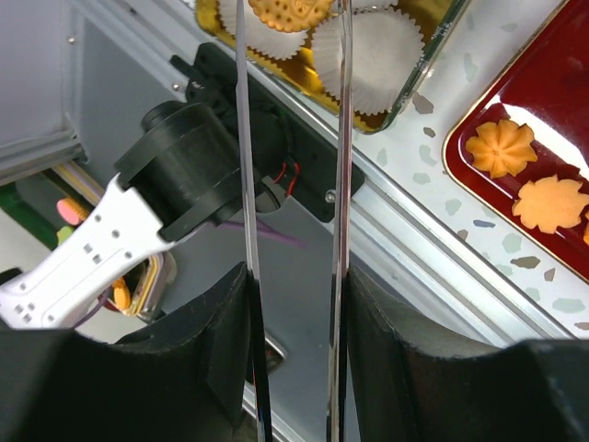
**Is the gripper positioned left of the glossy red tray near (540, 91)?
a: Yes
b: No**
a: Yes

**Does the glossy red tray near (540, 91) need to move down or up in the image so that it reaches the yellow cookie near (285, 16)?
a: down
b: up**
b: up

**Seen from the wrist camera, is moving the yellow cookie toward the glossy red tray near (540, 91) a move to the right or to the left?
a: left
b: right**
b: right

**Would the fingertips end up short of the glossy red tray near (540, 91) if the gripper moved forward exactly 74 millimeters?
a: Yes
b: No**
a: Yes

